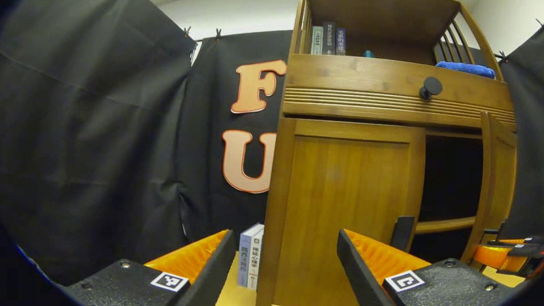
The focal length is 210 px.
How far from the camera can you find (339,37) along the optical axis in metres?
0.560

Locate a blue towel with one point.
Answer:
[465,68]

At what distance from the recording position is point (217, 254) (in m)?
0.114

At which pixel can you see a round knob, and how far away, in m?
(431,86), 0.275 m

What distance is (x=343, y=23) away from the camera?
2.097ft

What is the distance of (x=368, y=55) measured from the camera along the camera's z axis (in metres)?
0.592

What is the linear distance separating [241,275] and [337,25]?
3.645 ft

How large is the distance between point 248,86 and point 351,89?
74.2 cm

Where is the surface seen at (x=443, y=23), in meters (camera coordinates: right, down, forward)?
(0.659, -0.545, 0.441)

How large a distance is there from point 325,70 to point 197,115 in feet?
2.779

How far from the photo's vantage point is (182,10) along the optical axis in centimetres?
171.2

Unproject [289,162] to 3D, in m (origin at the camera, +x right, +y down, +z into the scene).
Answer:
(0.030, 0.019, 0.360)

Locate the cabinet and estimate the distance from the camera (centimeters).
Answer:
(388, 87), 33.1 centimeters

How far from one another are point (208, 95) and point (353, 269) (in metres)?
1.133

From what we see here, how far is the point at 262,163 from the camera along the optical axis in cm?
95.7

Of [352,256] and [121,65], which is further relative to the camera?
[121,65]

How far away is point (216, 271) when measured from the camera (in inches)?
4.06

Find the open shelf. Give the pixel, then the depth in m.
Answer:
(388, 19), 0.547 m

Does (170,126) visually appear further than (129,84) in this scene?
Yes

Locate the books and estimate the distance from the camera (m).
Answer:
[246,255], 0.583 m

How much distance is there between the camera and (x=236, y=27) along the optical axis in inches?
44.24

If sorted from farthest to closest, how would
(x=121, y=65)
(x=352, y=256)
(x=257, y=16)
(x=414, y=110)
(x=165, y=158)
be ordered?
(x=257, y=16), (x=165, y=158), (x=121, y=65), (x=414, y=110), (x=352, y=256)
